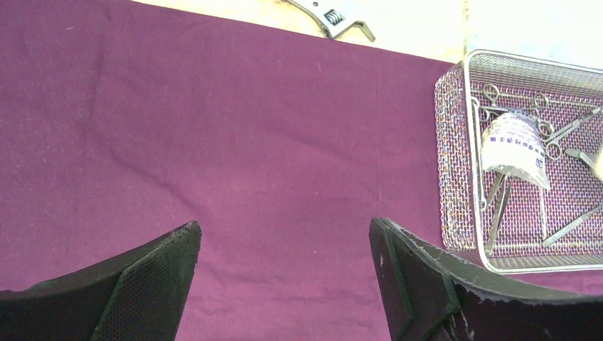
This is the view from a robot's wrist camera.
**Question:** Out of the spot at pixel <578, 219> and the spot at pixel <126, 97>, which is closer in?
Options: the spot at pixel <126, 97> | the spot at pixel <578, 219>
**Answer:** the spot at pixel <126, 97>

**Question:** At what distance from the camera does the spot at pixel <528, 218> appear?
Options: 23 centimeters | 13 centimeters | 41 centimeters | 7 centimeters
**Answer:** 41 centimeters

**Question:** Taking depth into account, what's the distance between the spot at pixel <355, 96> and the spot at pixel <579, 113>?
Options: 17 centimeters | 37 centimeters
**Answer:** 37 centimeters

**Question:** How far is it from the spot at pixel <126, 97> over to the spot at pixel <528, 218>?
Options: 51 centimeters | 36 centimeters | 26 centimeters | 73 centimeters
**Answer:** 51 centimeters

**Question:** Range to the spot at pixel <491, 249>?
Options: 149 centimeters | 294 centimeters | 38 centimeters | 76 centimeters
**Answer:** 38 centimeters

